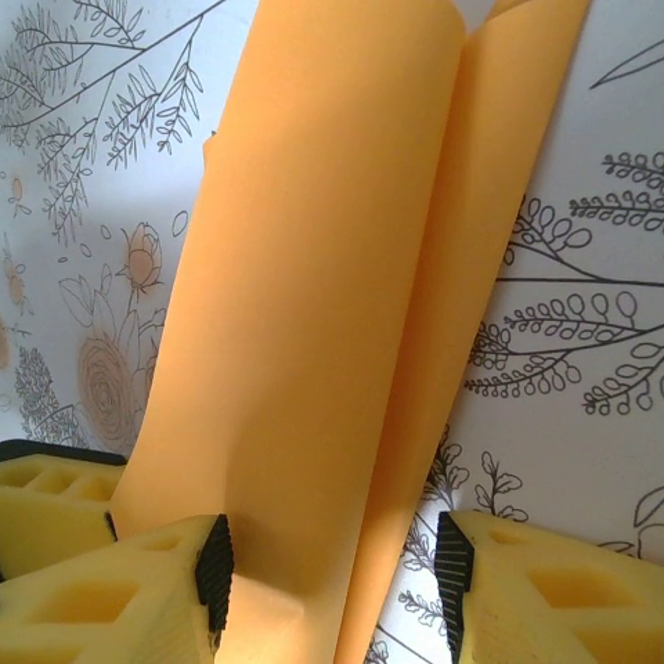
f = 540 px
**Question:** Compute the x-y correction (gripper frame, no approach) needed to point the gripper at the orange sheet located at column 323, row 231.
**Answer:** 2 mm to the left, 51 mm up.

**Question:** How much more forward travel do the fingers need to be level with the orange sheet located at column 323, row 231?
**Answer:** About 8 mm.

